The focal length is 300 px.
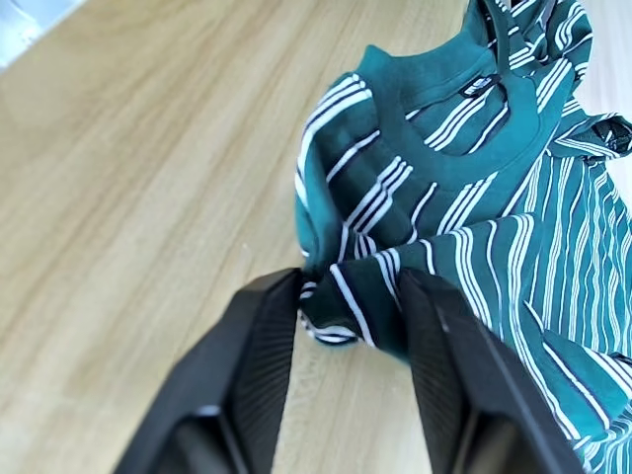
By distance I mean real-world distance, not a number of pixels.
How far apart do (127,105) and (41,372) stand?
0.321 ft

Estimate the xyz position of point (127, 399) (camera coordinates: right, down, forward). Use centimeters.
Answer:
(-6.6, 5.0, 10.2)

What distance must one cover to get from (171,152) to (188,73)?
37 millimetres

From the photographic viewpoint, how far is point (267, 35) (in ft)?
0.476

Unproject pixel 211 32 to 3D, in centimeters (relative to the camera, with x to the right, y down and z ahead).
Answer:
(-4.8, -9.8, 13.3)

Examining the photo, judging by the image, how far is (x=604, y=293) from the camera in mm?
225

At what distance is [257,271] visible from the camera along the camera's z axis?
0.120 m

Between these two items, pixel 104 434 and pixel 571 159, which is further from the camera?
pixel 571 159

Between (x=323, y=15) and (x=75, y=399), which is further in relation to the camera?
(x=323, y=15)

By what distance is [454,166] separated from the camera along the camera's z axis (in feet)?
0.513

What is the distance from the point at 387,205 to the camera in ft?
0.430

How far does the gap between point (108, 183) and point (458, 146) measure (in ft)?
0.536

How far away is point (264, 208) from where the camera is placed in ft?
0.417

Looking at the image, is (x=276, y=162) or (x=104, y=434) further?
(x=276, y=162)

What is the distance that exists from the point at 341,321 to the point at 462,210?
0.094m

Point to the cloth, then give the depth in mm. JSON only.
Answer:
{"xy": [355, 281], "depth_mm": 92}

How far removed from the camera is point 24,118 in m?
0.100

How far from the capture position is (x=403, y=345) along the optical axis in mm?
93
